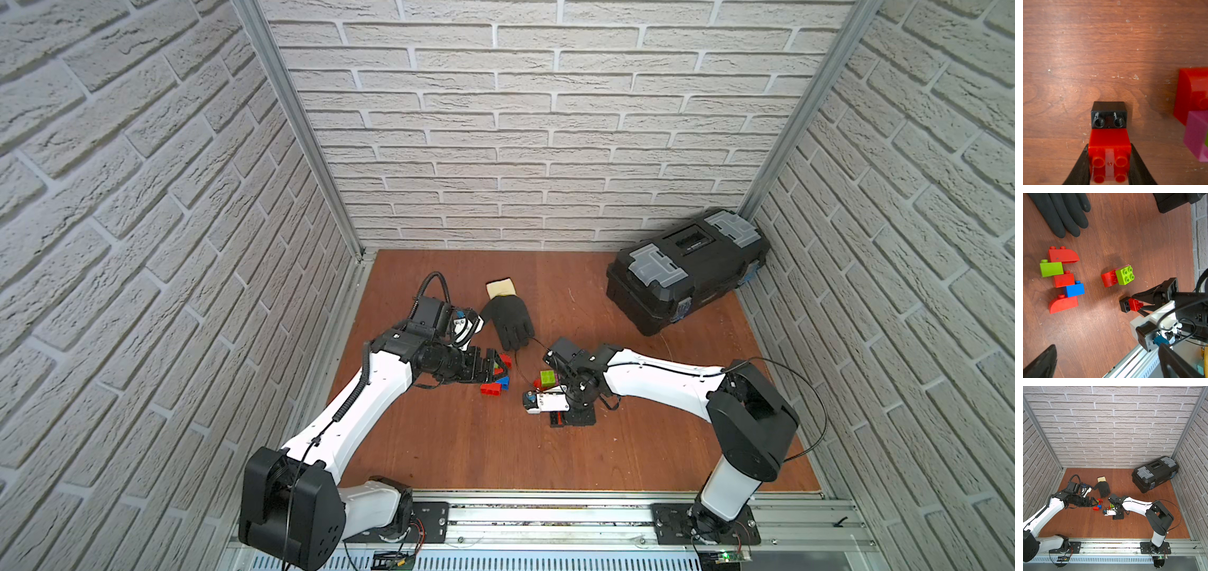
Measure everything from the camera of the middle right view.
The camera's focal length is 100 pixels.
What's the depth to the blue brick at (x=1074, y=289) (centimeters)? 18.2 centimeters
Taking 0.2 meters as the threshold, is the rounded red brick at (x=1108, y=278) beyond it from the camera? yes
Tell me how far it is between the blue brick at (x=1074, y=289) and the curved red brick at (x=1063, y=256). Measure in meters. 0.057 meters
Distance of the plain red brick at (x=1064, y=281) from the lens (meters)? 0.172 meters
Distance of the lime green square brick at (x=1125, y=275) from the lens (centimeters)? 22.4 centimeters
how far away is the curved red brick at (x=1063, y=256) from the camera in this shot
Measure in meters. 0.171 meters
